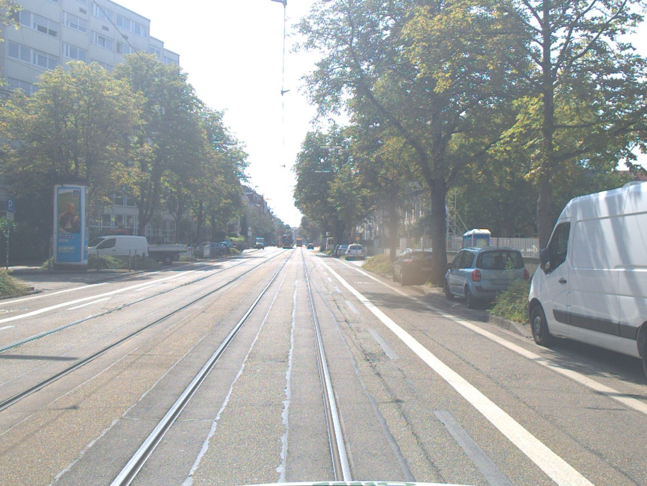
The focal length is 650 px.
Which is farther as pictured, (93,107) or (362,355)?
(93,107)

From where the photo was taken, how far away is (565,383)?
7.86 m

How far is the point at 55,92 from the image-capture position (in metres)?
32.1

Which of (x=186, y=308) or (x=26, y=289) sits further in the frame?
(x=26, y=289)

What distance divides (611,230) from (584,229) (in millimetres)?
829

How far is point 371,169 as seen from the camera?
122 feet

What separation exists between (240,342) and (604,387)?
527 centimetres

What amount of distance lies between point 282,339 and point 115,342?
102 inches

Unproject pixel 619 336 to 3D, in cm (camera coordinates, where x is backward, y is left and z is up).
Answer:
(-864, -393, -118)

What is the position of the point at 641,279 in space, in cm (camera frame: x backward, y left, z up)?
(-806, -394, -43)

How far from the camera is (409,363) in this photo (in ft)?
28.3

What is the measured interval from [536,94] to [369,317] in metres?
5.60

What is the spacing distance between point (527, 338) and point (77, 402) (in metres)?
8.48

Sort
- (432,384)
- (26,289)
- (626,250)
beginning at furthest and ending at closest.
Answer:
(26,289) > (626,250) > (432,384)

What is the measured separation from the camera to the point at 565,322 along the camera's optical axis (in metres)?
10.4

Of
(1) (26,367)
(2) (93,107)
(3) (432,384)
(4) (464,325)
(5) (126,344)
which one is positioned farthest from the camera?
(2) (93,107)

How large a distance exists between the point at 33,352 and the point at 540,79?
10.7 meters

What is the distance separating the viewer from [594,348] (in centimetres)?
943

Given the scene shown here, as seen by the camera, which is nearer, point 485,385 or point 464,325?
point 485,385

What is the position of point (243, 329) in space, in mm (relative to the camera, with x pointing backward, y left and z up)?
(-11666, 1424, -1463)

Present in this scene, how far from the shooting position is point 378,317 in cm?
1427

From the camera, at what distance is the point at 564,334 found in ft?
34.5

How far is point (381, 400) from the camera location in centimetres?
661
